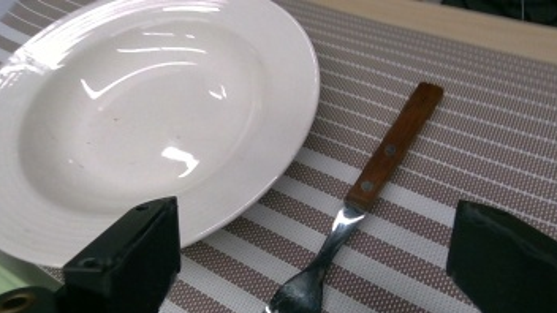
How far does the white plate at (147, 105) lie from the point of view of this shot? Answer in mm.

The estimated depth of the white plate at (147, 105) from the camera is 232 millimetres.

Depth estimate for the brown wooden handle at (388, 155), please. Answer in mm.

The distance between the lens and the brown wooden handle at (388, 155) is 187 millimetres.

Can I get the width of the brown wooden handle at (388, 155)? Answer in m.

The brown wooden handle at (388, 155) has a width of 0.015 metres.

